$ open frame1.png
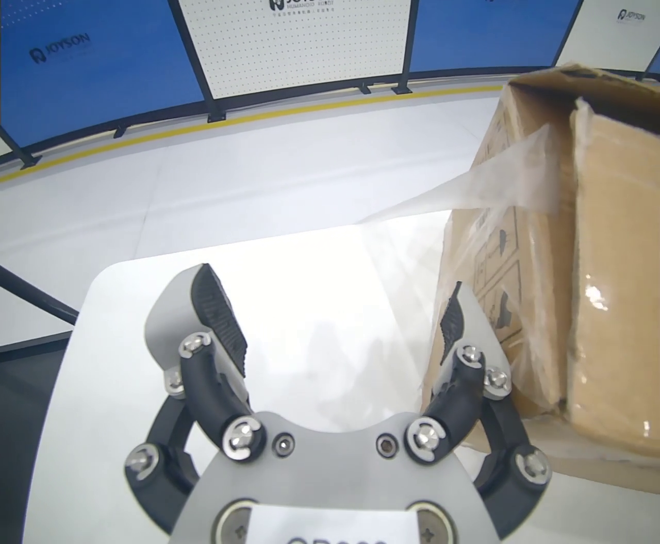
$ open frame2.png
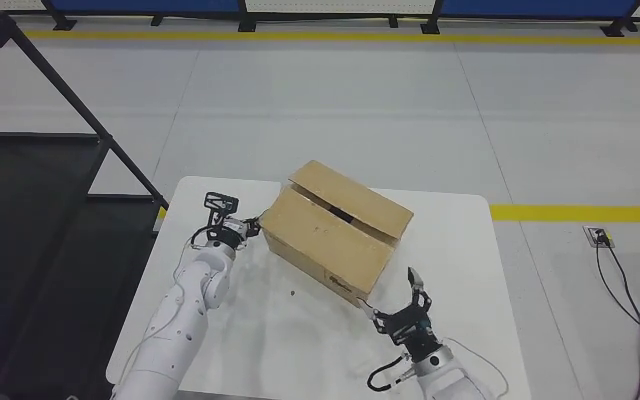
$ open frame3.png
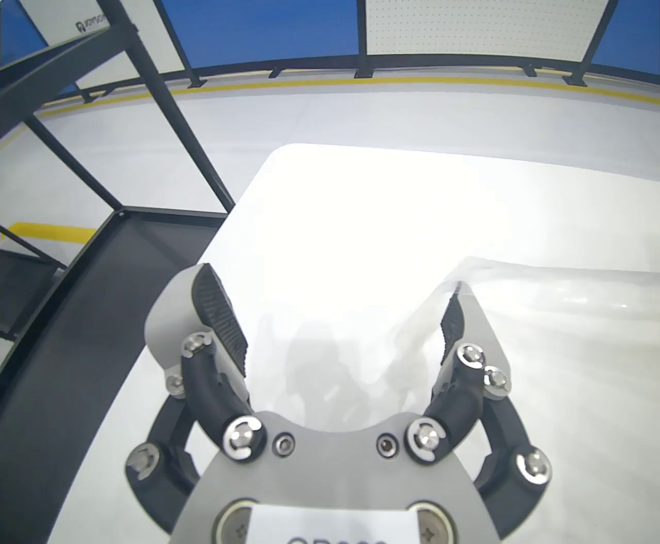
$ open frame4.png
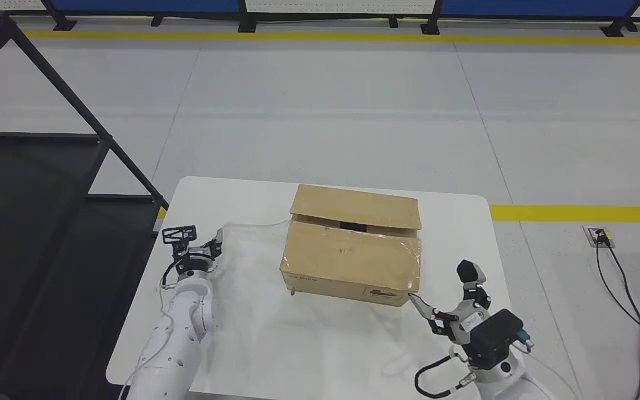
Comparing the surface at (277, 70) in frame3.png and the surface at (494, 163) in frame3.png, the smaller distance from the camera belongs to the surface at (494, 163) in frame3.png.
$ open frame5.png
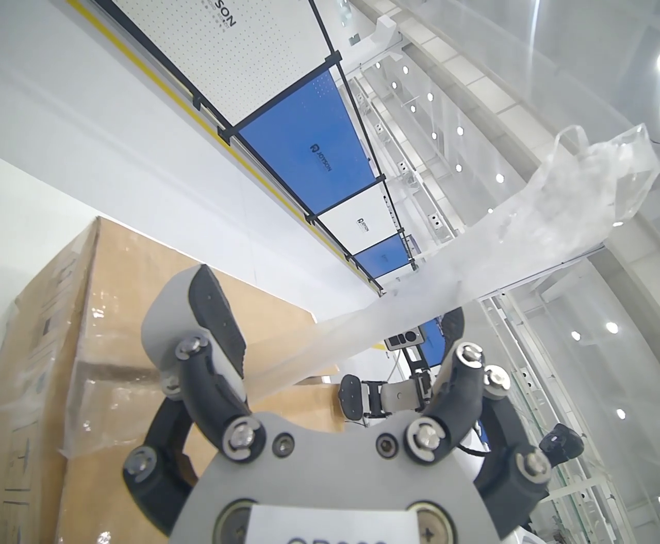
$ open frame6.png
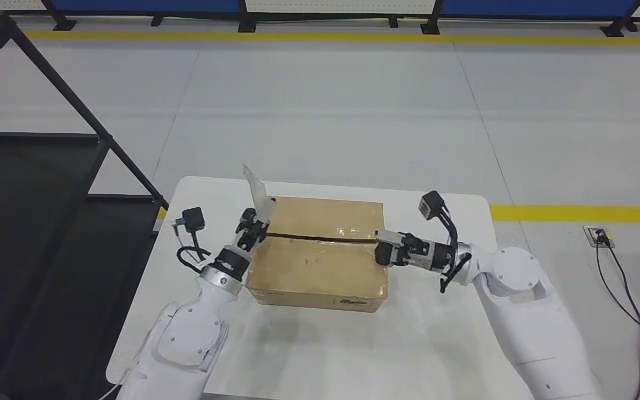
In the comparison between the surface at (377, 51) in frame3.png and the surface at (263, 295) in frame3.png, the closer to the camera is the surface at (263, 295) in frame3.png.
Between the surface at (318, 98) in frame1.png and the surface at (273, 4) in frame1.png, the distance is 2.1 ft.
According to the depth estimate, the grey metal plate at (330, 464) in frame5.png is 0.2 ft from the camera.
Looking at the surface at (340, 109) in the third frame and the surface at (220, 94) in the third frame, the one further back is the surface at (220, 94) in the third frame.
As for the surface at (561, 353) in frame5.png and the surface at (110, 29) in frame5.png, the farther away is the surface at (561, 353) in frame5.png.
